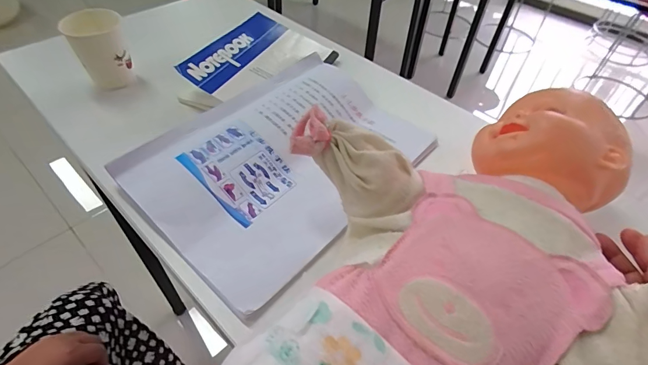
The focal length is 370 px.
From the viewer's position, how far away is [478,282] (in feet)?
0.745

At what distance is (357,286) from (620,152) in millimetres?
243

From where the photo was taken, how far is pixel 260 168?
1.261 ft

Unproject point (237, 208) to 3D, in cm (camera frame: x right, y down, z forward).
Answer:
(-8.4, 2.5, 35.9)

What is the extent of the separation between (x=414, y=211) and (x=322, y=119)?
104mm

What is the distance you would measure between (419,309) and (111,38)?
0.448 meters

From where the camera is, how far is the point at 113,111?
1.559 feet

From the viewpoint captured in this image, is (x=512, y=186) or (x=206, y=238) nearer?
(x=512, y=186)

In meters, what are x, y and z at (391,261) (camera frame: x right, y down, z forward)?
(0.047, 0.054, 0.254)

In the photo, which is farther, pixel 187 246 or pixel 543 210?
pixel 187 246

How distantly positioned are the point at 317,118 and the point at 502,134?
0.528ft

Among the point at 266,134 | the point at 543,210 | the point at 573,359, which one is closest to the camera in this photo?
the point at 573,359

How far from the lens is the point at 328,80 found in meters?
0.503

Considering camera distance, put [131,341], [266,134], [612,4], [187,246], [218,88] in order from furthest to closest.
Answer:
1. [612,4]
2. [131,341]
3. [218,88]
4. [266,134]
5. [187,246]

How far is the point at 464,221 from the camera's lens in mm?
266

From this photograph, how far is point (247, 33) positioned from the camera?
526 millimetres

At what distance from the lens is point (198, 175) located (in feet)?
1.203

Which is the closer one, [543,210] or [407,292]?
[407,292]

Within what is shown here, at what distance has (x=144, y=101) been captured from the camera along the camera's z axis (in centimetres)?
48.6

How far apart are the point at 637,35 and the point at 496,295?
107.32 inches

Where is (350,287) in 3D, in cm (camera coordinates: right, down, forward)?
(1.8, 7.0, 24.6)

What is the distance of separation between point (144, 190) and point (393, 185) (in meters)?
0.234

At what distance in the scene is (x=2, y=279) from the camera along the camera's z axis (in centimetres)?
127.4
